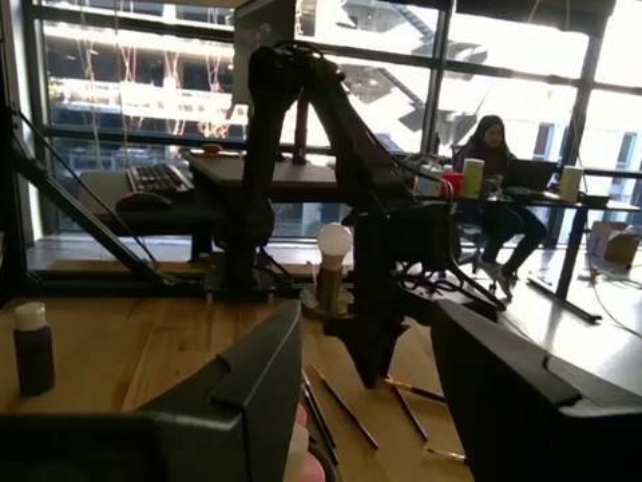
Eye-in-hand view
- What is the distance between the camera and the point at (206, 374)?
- Depth: 0.068 meters.
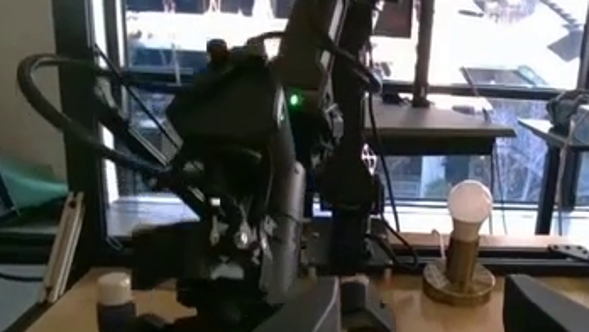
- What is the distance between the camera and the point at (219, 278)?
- Depth: 0.322 meters.
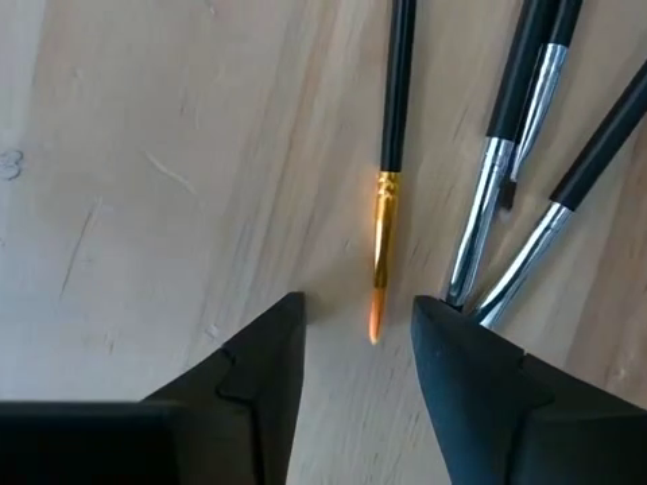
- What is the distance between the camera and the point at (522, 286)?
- Depth: 0.110 meters.
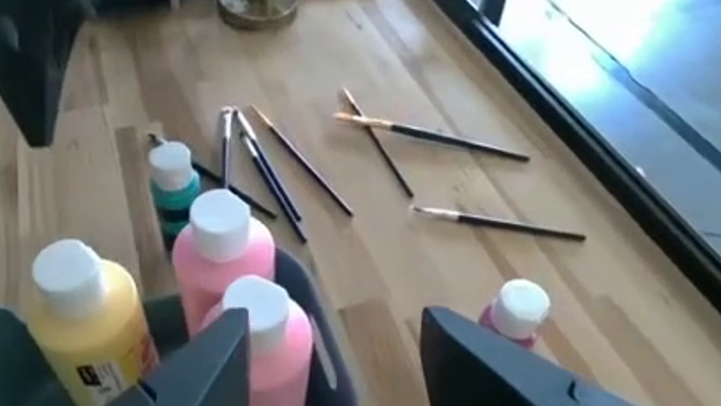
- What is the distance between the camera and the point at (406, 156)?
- Depth: 0.536 meters.
